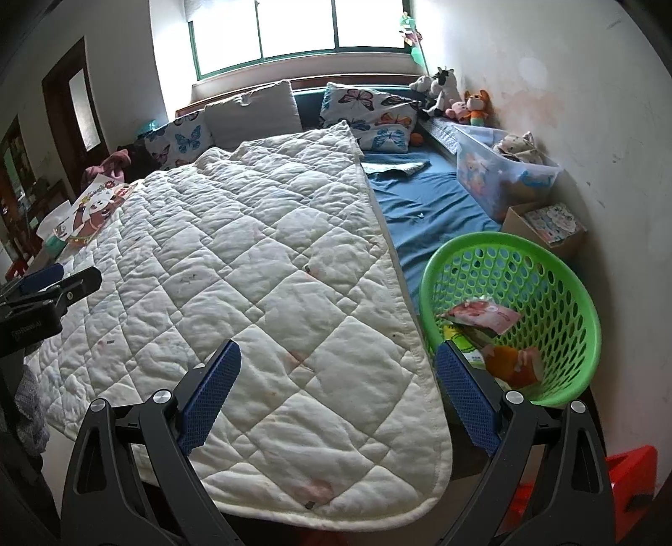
If I'm looking through this camera, how far away is the surface at <267, 358>?

~7.8 inches

Is the green perforated plastic basket near <559, 269> less than 5 inches away from where the picture was taken? Reply YES or NO.

NO

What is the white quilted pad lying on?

It is spread over the bed.

Looking at this photo, would you say the surface at <523, 132> is nearer to the camera than the surface at <366, 483>? Reply YES or NO.

NO

Estimate the true distance between the surface at <523, 132> and the green perforated plastic basket near <559, 269>.

~36.4 inches

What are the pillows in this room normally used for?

They are normally used to support the head while resting or sleeping.

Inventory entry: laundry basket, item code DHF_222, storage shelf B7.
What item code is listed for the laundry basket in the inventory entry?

DHF_222

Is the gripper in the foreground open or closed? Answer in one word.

Open

